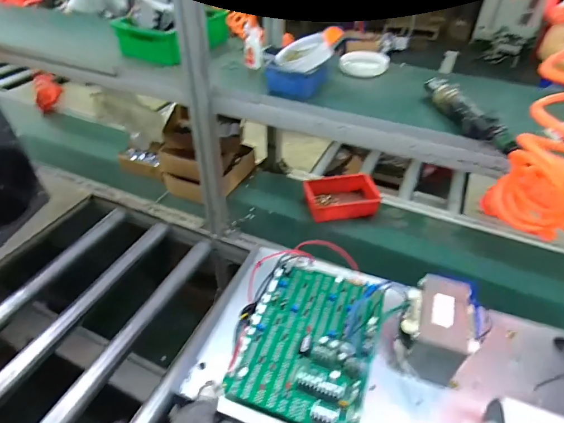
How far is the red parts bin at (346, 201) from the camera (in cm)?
108.3
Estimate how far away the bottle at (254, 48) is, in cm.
82.9
